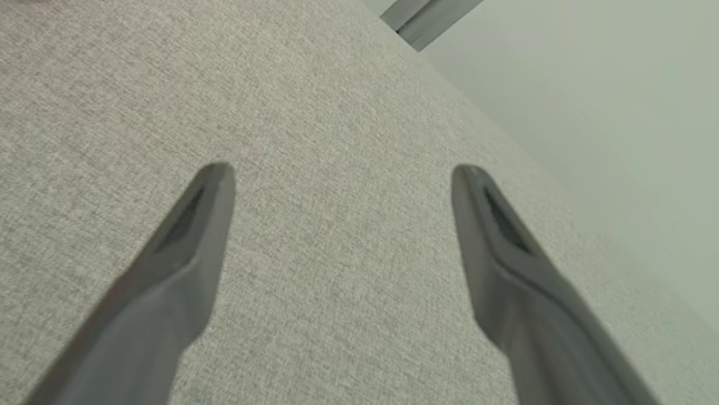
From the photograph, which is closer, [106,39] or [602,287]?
[106,39]

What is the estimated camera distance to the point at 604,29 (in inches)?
26.64

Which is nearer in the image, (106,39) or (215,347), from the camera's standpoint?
(215,347)

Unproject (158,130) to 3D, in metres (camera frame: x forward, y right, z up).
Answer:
(0.198, -0.075, 0.027)

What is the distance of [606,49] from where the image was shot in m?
0.69

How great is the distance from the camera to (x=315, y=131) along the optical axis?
26.1 cm

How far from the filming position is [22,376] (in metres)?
0.14

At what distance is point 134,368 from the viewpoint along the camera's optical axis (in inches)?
2.63

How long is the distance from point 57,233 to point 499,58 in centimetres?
66.0

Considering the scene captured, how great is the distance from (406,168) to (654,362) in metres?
0.26

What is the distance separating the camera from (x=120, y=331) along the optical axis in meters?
0.07

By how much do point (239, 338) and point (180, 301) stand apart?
4.54 inches

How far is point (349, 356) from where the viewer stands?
215 mm

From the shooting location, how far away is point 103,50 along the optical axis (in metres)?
0.20

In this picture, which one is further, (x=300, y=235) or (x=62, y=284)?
(x=300, y=235)

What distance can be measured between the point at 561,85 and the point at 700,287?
55.0 cm

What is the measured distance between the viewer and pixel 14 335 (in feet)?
0.47

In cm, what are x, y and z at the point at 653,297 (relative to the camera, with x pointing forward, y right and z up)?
(49.6, 25.8, -8.3)

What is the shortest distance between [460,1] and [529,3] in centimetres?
8.3

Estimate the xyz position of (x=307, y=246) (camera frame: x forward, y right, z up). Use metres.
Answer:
(0.224, -0.021, -0.018)

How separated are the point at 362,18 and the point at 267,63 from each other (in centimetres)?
14.0

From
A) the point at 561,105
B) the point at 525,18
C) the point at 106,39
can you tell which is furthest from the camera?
the point at 561,105

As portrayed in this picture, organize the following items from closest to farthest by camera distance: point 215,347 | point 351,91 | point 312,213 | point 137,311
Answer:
1. point 137,311
2. point 215,347
3. point 312,213
4. point 351,91
